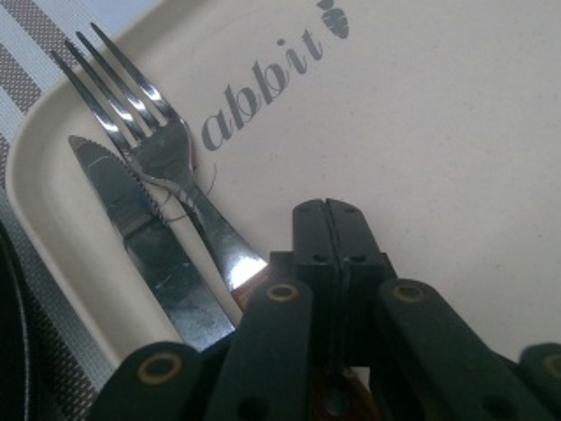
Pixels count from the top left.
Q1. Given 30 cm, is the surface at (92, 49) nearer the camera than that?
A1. Yes.

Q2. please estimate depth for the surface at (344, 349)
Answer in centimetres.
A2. 7.2 cm.

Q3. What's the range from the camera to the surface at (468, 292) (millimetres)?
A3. 103 mm.

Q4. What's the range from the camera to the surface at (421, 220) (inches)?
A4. 4.4 in.

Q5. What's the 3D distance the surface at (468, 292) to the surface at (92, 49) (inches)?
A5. 5.7 in.

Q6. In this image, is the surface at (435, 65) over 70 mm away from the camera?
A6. Yes.

